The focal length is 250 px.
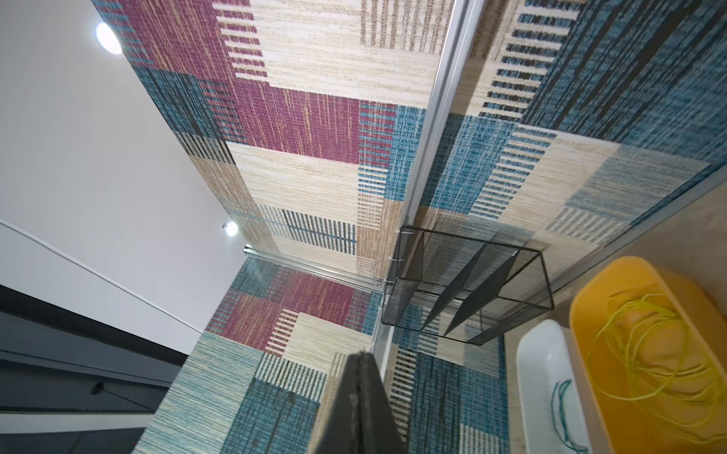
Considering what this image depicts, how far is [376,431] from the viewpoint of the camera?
61mm

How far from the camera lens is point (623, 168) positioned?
1.307 ft

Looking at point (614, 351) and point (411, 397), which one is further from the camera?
point (411, 397)

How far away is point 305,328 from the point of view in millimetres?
857

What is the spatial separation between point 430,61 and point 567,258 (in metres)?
0.51

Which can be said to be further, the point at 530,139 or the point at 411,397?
the point at 411,397

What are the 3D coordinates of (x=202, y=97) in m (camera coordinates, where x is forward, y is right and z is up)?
(0.491, -0.303, 0.228)

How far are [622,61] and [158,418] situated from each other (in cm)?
117.9

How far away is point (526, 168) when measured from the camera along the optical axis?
44.9cm

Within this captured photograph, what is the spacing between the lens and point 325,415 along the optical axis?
28.58 inches

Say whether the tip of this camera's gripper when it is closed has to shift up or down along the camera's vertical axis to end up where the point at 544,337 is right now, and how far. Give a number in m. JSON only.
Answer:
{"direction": "down", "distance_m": 0.174}

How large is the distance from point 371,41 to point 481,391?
2.929 ft

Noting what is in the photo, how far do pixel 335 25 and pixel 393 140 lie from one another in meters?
0.19

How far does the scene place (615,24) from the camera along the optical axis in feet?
0.94

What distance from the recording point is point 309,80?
418 mm

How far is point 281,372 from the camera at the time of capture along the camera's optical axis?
30.77 inches

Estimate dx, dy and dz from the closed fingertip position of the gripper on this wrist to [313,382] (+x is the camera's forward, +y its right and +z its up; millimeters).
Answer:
(676, -137, -397)

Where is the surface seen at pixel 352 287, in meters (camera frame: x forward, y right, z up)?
(0.943, -0.026, -0.220)

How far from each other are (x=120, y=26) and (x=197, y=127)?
0.584 ft

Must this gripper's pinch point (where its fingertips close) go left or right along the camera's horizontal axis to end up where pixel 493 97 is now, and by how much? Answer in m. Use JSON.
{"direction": "right", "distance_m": 0.200}

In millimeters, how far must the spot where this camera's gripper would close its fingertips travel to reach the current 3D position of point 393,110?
408

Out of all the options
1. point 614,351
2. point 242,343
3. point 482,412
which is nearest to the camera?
point 614,351

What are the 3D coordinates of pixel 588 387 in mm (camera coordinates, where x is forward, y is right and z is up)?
(404, 363, -242)

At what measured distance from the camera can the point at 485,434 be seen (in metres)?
0.71

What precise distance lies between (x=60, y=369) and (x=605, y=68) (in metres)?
3.22

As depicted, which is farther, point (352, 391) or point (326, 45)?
point (326, 45)

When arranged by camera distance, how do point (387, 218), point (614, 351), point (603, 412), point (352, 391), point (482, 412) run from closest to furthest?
1. point (352, 391)
2. point (603, 412)
3. point (614, 351)
4. point (387, 218)
5. point (482, 412)
